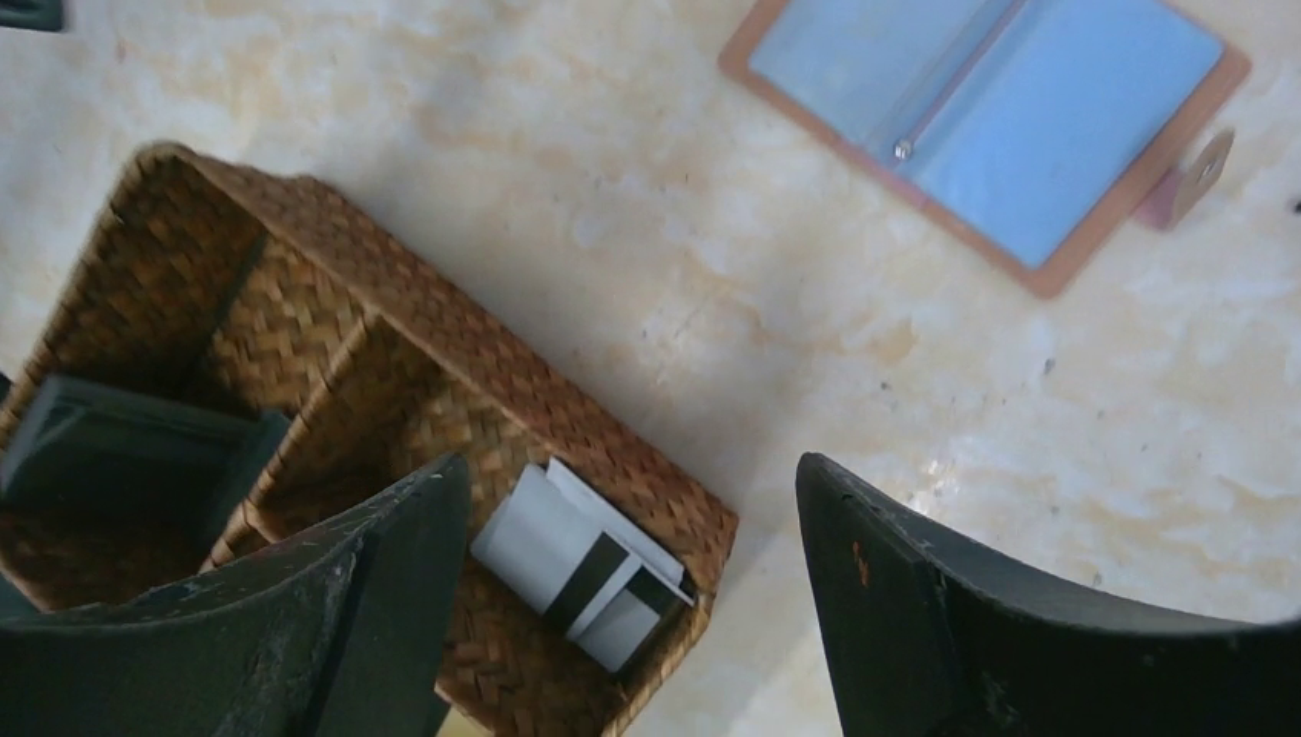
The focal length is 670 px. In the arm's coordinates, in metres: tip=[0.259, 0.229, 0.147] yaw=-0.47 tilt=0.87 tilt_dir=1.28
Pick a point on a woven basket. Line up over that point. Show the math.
Woven basket: at (250, 303)
Spot straight below the gripper: (704, 417)
Offset right in the picture ~ -0.222 m
Offset up in the picture ~ 0.051 m
Picture right, in the arm's axes = (cos(yaw), sin(yaw)) = (cos(-0.47), sin(-0.47)) = (0.892, -0.453)
Picture up, in the arm's axes = (-sin(yaw), cos(yaw)) = (0.453, 0.892)
Move = offset right * picture right + offset up * picture up = -0.222 * (0.892, -0.453) + 0.051 * (0.453, 0.892) = (-0.175, 0.146) m
New position = tip + move = (0.259, 0.229) + (-0.175, 0.146) = (0.084, 0.375) m
Length of the move = sqrt((-0.175)**2 + 0.146**2) = 0.228 m
Lined up to begin with (within 0.02 m)? 0.228 >= 0.02, so no
